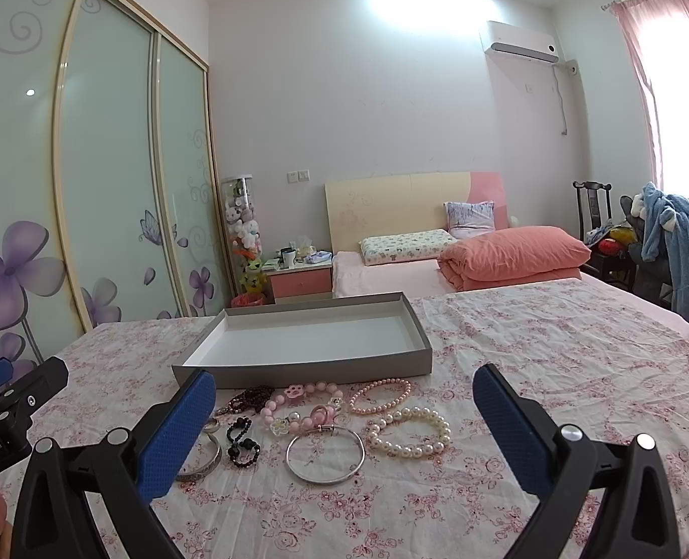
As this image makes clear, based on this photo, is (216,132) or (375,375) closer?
(375,375)

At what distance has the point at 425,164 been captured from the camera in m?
2.311

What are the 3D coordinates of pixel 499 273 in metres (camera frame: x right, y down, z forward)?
(0.659, -0.024, 1.210)

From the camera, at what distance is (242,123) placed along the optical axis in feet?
7.189

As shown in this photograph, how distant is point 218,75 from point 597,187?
10.911 feet

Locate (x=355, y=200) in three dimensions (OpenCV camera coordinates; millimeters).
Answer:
(86, -606, 2319)

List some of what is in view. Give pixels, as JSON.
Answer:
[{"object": "pearl bracelet", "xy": [409, 431]}]

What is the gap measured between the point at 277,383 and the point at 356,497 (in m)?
0.179

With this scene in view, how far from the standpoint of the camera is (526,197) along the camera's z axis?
237.9cm

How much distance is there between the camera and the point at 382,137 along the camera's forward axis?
2.252m

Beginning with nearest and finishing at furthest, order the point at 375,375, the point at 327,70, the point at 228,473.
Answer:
the point at 228,473, the point at 375,375, the point at 327,70

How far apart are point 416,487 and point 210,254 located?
7.352 feet

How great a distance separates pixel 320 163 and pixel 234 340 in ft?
6.821

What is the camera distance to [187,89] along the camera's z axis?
174.2 cm

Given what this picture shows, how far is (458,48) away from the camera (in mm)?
2016

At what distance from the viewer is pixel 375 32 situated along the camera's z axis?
1988mm

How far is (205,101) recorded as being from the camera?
2046 millimetres

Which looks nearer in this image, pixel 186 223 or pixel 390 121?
pixel 186 223
